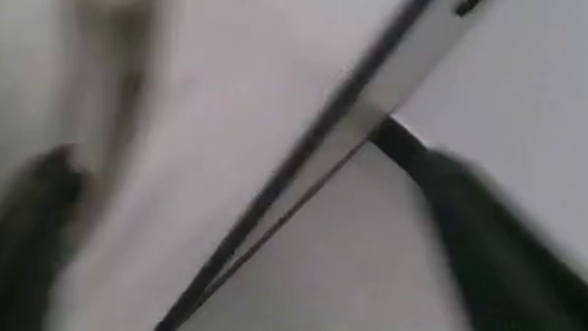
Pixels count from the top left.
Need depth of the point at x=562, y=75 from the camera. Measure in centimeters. 118.8
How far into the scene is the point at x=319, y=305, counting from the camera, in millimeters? 1078
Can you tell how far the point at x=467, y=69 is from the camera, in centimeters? 126.4
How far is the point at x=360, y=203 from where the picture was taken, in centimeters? 131.6
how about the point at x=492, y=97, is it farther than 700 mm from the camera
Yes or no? yes
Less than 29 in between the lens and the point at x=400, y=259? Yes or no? no
